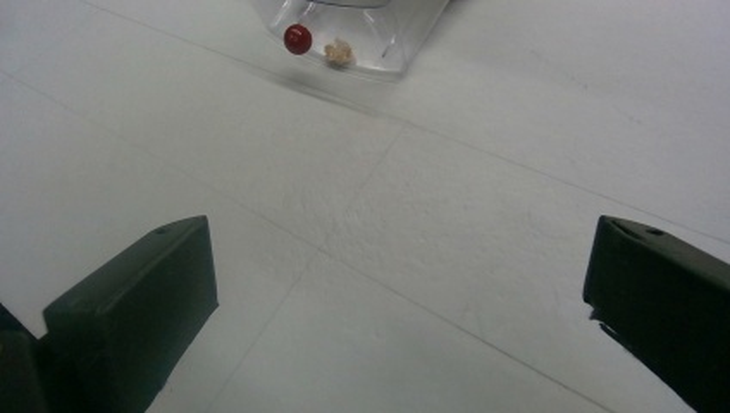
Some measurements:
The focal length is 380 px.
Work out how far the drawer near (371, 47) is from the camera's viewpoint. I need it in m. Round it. Around 0.26 meters
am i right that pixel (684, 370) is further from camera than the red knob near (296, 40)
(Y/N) N
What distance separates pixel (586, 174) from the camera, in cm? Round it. Around 19 centimeters
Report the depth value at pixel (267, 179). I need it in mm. Around 215 millimeters
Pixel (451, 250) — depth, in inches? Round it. Around 7 inches
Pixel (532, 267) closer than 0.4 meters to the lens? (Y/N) Y
